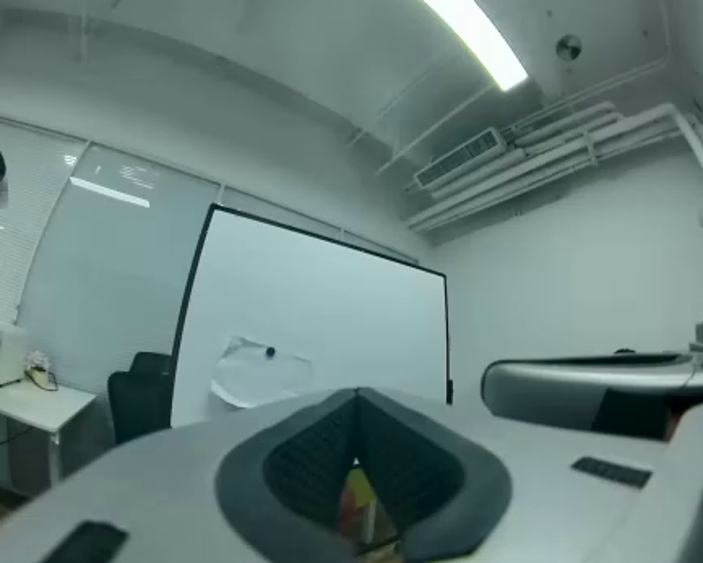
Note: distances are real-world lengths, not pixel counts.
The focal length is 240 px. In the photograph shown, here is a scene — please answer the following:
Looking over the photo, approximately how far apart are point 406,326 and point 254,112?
7.013 ft

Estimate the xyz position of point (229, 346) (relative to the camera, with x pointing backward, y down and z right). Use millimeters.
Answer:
(-682, 198, -366)

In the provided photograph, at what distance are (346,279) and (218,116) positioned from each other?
6.010 ft

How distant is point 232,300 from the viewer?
2.351 ft

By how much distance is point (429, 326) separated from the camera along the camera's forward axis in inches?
44.29

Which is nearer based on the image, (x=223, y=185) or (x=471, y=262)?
(x=223, y=185)

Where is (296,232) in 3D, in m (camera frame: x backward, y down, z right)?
(-0.876, -0.180, -0.204)

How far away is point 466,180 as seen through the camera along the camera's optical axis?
196.5 centimetres

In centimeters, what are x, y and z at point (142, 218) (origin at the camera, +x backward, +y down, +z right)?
(-123.9, -39.0, -132.8)

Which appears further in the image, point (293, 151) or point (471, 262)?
point (471, 262)

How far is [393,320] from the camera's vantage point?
1.020 m

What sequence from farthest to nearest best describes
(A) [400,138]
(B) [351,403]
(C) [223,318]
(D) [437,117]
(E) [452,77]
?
(A) [400,138] → (D) [437,117] → (E) [452,77] → (C) [223,318] → (B) [351,403]

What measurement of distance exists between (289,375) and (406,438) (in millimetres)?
759

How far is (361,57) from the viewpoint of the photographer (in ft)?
4.570

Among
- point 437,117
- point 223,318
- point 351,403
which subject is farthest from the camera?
point 437,117

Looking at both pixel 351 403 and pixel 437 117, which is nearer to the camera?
pixel 351 403

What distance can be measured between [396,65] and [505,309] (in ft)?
7.454

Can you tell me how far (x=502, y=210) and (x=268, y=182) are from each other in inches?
90.94

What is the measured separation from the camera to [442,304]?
3.963 ft

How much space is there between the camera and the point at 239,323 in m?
0.712

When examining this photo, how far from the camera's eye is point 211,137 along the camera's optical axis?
156.2 cm

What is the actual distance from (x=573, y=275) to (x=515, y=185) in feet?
2.983

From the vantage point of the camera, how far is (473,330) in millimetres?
2298
